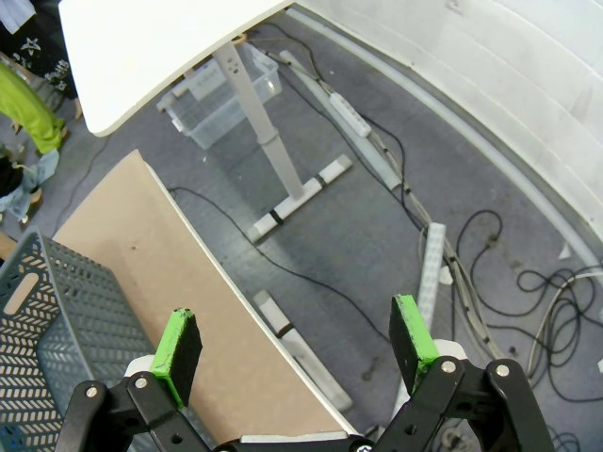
**Tell me the distance between the grey basket located at (x=46, y=311) and pixel (x=437, y=217). Give it in inches.**
48.2 inches.

**Where along the depth axis is pixel (x=437, y=217), counting from the camera, in inches?**
48.2 inches.

**The grey basket located at (x=46, y=311) — depth, in inches?**
14.3 inches.

